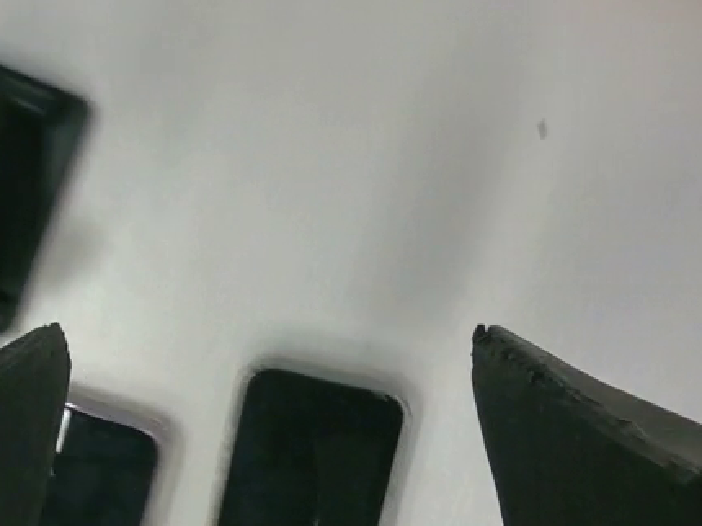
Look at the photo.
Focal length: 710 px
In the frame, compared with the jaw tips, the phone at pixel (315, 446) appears lower.
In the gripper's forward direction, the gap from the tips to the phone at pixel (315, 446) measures 0.05 metres.
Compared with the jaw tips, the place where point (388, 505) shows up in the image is lower.
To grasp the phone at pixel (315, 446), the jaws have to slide right.
